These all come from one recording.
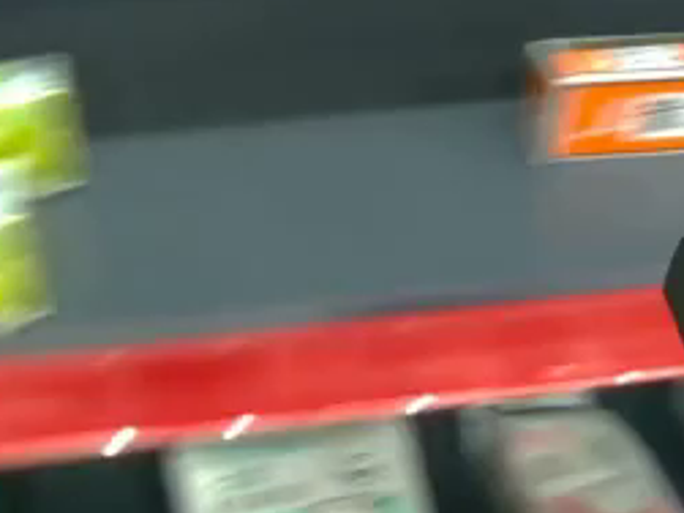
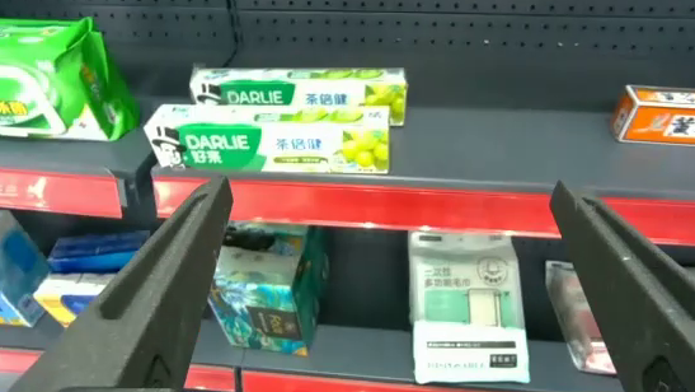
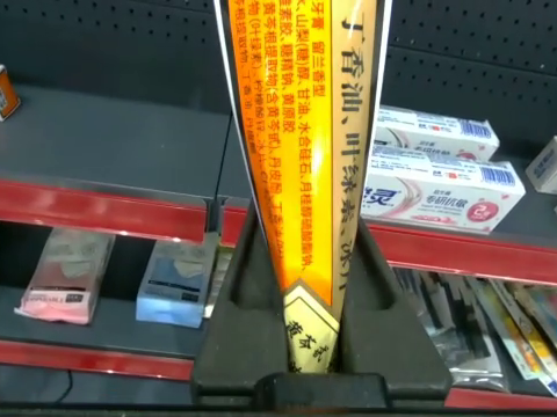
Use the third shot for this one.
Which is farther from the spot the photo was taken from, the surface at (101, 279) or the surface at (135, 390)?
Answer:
the surface at (135, 390)
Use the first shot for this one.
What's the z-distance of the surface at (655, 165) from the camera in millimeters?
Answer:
438 millimeters.
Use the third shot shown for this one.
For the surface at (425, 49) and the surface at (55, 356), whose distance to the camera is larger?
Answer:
It would be the surface at (55, 356).
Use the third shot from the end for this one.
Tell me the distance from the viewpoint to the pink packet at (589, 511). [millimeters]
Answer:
It's roughly 730 millimeters from the lens.
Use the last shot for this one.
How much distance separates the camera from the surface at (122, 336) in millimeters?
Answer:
Looks like 674 millimeters.
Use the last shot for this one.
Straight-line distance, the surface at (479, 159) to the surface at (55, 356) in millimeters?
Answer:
They're about 723 millimeters apart.
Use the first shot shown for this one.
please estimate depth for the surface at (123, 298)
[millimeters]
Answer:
The depth is 359 millimeters.
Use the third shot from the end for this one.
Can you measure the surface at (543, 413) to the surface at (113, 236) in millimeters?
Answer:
approx 507 millimeters
